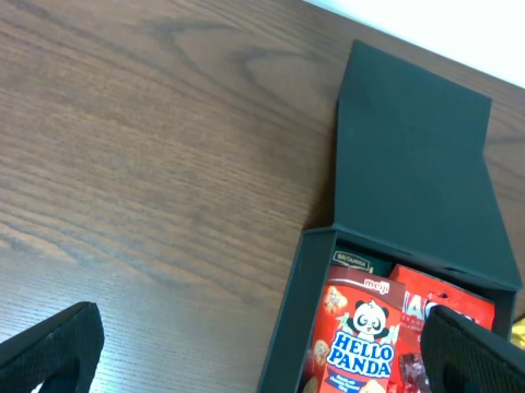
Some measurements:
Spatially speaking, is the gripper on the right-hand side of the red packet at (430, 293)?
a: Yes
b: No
b
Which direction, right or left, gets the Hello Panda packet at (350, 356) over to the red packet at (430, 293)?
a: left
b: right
b
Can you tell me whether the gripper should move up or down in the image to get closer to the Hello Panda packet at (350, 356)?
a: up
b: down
b
